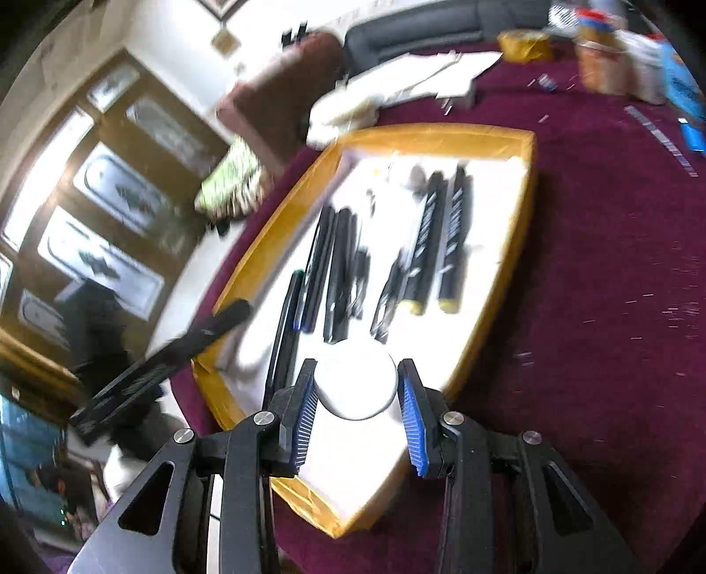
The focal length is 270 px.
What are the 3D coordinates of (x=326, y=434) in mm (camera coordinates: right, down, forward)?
(-19, 89, 164)

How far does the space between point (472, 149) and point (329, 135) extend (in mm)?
237

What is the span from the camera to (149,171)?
1993mm

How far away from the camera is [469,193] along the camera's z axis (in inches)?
7.39

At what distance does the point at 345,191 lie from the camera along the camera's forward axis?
0.893ft

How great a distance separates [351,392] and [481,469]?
0.187ft

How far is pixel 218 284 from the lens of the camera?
33.5cm

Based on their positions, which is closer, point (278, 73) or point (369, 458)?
point (369, 458)

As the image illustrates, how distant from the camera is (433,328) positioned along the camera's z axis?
162 millimetres

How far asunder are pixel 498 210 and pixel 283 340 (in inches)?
7.60

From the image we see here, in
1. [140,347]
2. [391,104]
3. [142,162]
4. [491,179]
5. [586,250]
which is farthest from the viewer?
[140,347]

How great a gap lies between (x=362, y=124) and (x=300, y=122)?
1.103 m

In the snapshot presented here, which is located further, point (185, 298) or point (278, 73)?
point (185, 298)

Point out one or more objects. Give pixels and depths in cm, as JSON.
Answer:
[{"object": "round white container", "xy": [354, 382], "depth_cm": 10.0}]

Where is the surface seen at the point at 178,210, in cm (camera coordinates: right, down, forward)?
(-190.6, -96.6, 238.3)

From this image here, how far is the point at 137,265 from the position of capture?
2.146 metres

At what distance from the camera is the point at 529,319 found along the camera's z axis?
0.135 metres

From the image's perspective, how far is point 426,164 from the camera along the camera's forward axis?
226 millimetres
